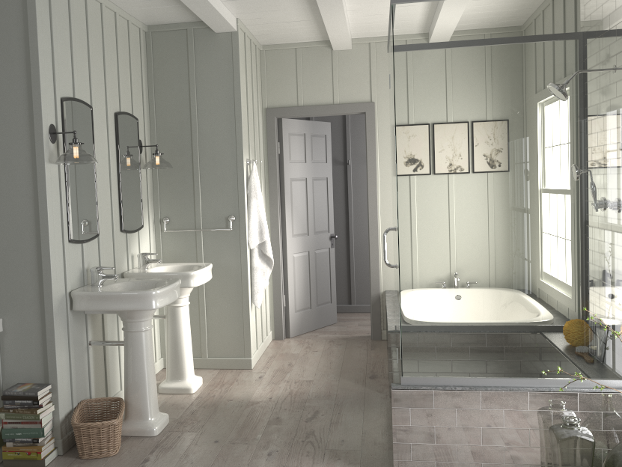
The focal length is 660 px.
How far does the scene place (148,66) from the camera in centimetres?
521

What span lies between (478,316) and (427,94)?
1.10 metres

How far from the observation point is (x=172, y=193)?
528 centimetres

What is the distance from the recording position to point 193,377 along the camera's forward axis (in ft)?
15.9

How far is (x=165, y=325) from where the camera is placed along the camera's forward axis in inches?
211

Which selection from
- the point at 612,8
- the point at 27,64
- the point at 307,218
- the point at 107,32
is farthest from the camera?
the point at 307,218

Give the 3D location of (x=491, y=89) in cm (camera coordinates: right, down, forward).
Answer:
(85, -68, 319)

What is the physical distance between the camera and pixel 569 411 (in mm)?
3223

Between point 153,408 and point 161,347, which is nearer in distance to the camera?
point 153,408

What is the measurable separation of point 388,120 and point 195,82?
1.85 m

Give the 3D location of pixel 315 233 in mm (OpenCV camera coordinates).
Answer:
(42, 3, 6691)

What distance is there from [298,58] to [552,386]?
154 inches

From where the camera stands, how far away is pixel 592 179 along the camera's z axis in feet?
10.4

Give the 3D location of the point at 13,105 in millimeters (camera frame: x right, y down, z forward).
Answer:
(-1633, -702, 3528)

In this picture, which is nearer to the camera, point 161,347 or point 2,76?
point 2,76

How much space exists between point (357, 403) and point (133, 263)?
1.90 m

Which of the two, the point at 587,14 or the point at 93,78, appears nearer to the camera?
the point at 587,14

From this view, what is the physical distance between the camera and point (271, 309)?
6.31 metres

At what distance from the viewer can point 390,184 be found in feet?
20.1

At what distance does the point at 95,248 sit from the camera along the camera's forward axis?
4.17m

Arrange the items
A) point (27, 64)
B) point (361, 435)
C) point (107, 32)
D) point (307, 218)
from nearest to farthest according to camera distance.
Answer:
point (27, 64)
point (361, 435)
point (107, 32)
point (307, 218)

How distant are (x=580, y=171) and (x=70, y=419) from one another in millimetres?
3047

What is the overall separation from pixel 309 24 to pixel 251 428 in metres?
3.25
